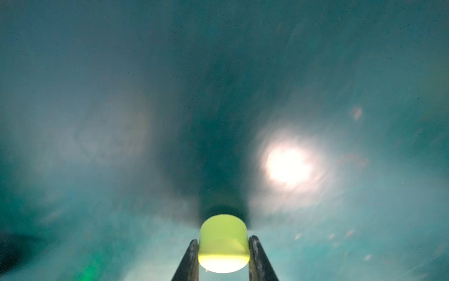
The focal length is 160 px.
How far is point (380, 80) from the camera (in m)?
0.065
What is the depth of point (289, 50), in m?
0.062
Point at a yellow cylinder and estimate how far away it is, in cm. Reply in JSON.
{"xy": [223, 252], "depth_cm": 8.1}
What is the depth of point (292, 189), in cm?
9.0
